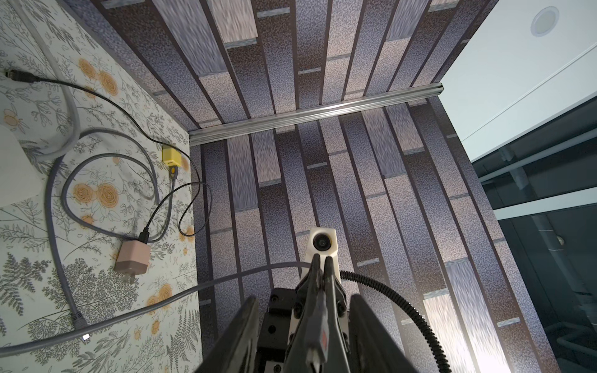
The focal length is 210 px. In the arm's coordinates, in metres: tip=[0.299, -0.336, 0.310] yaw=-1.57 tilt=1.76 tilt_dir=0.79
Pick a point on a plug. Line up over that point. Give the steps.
Plug: at (317, 334)
Where the gripper would land: left of the image
Gap right in the image ≈ 0.009 m
Gap up in the image ≈ -0.012 m
Image right, in the arm's axes = (cos(yaw), sin(yaw)) = (cos(-1.57), sin(-1.57)) = (0.001, -1.000)
Image up, in the arm's axes = (-sin(yaw), cos(yaw)) = (1.000, 0.001)
Move = gap right × image right + gap up × image up = 0.009 × (0.001, -1.000) + (-0.012) × (1.000, 0.001) = (-0.012, -0.009) m
Target = tip + move = (0.299, -0.336) + (-0.012, -0.009) = (0.287, -0.345) m
Distance to move = √((-0.012)² + (-0.009)²) = 0.015 m
Lined up to begin with (within 0.02 m)? 0.015 < 0.02, so yes
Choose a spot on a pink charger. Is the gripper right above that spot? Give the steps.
Pink charger: at (132, 258)
Where the gripper would land: left of the image
Gap right in the image ≈ -0.094 m, after correcting for the viewing angle (in raw pixels, the point is right of the landing spot)
Gap up in the image ≈ 0.247 m
Image right, in the arm's axes = (cos(yaw), sin(yaw)) = (cos(-1.57), sin(-1.57)) = (0.001, -1.000)
Image up, in the arm's axes = (-sin(yaw), cos(yaw)) = (1.000, 0.001)
Move = gap right × image right + gap up × image up = -0.094 × (0.001, -1.000) + 0.247 × (1.000, 0.001) = (0.247, 0.094) m
Target = tip + move = (0.299, -0.336) + (0.247, 0.094) = (0.546, -0.242) m
Distance to move = √(0.247² + 0.094²) = 0.264 m
Lined up (within 0.02 m)? 0.264 ≥ 0.02, so no
